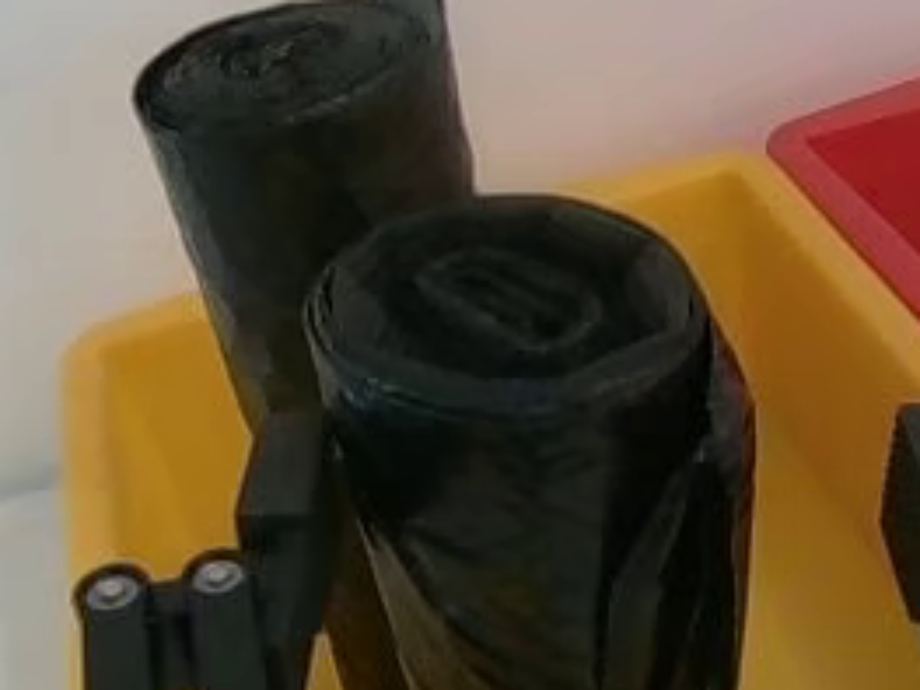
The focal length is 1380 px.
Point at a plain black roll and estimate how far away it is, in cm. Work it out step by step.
Location: (536, 394)
Opposite edges: (362, 526), (753, 428)
Size in pixels = √((753 − 362)² + (526 − 428)²) = 403 px
Physical size ≈ 4.9 cm
Depth = focal length × physical size / size in pixels = 1380 × 4.9 / 403 = 16.8 cm
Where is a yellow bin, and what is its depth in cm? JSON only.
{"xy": [837, 355], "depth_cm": 32.6}
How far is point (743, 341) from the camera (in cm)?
38.6
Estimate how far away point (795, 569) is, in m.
0.35
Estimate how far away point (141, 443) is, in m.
0.34
